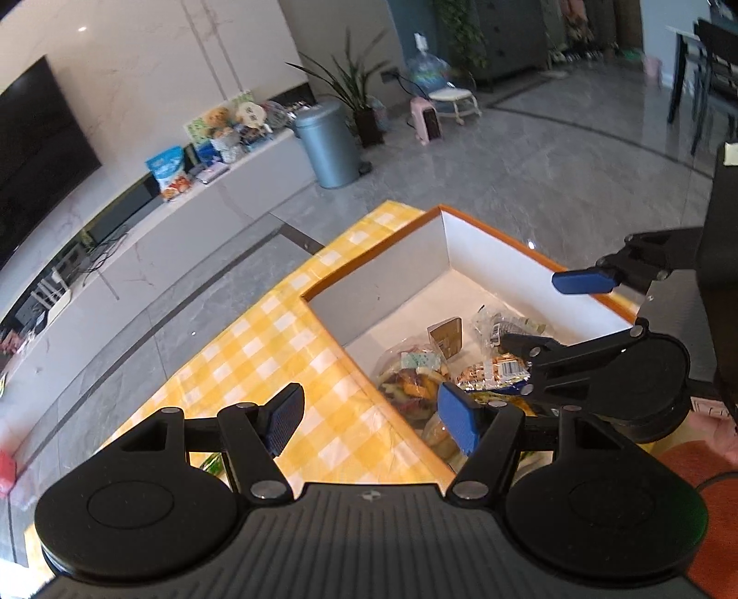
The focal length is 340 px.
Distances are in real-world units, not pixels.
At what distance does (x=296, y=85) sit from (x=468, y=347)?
1829 mm

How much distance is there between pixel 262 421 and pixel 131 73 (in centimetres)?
179.2

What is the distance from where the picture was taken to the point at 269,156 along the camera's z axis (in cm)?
146.8

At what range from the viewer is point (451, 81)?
5.939 ft

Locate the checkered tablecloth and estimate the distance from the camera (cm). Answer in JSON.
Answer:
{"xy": [258, 350], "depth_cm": 46.8}

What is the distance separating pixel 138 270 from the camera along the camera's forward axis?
129.8cm

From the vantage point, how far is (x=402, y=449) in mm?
325

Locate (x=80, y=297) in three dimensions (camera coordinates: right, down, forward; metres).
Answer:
(-1.298, -0.049, 1.140)

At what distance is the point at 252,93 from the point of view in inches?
57.45

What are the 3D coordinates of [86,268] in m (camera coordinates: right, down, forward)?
(-1.394, -0.196, 1.254)

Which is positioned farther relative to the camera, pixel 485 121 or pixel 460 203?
pixel 485 121

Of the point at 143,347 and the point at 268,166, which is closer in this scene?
the point at 143,347

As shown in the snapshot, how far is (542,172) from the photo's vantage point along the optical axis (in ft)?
4.139

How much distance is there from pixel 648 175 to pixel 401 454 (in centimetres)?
161.5

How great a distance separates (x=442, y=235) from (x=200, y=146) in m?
1.525

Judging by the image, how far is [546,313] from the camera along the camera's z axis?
346 millimetres

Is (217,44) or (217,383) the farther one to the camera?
(217,44)

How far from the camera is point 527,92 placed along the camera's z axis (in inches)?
77.64
